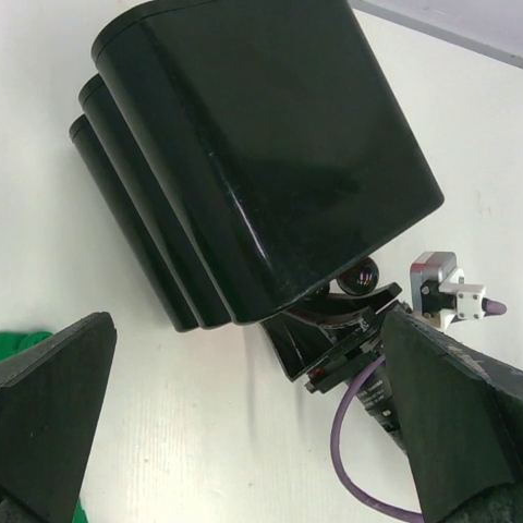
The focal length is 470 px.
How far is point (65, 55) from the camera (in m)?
0.420
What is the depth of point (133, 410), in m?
0.394
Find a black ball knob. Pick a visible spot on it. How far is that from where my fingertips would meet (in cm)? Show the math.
Where the fingertips would meet: at (247, 322), depth ≈ 14.9 cm
Black ball knob: at (356, 280), depth ≈ 32.8 cm
Ahead = object depth - fingertip depth = 32.8 - 14.9 = 17.9 cm
Right of the fingertips ≈ 7.4 cm
Down from the fingertips ≈ -0.6 cm
Straight-line distance = √(ahead² + right² + down²) = √(17.9² + 7.4² + (-0.6)²) = 19.4 cm
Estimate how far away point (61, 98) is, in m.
0.411
